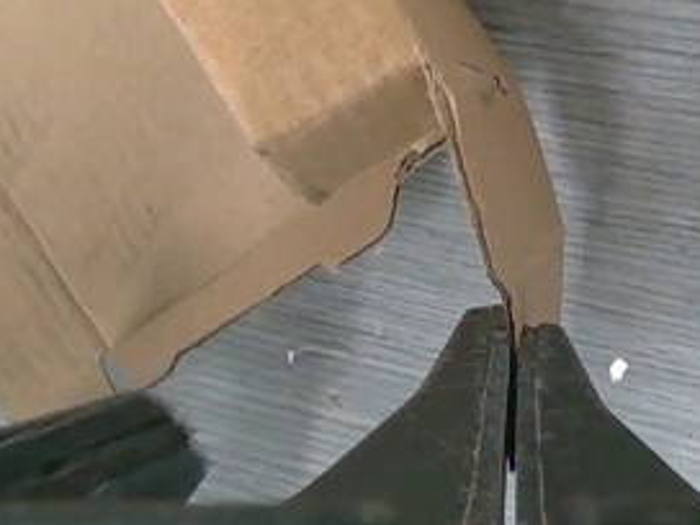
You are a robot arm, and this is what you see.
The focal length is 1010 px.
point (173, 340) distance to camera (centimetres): 23.5
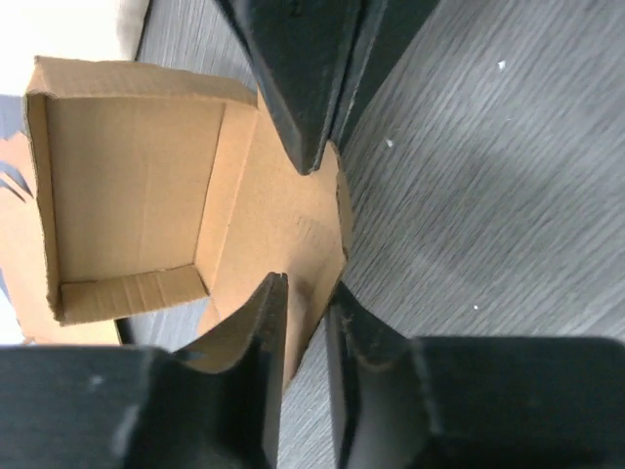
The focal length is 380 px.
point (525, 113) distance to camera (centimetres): 13.0
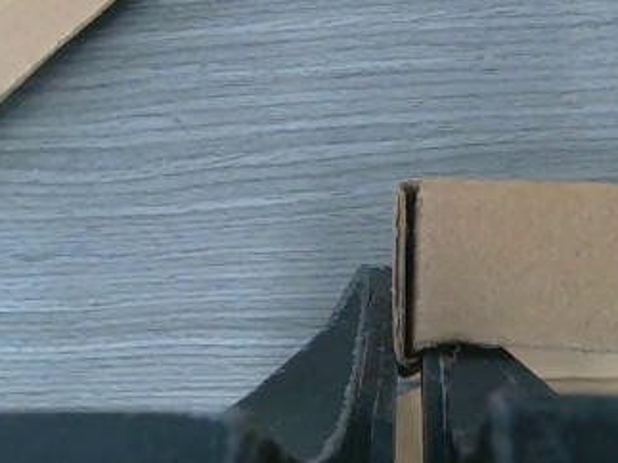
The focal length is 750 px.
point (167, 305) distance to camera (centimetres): 20.7
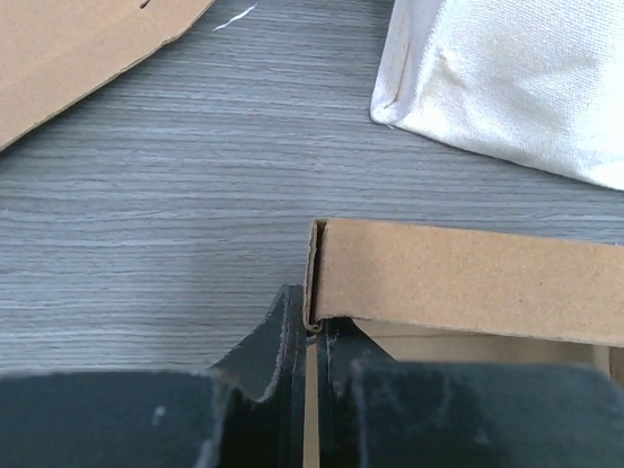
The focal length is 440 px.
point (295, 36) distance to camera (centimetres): 21.5
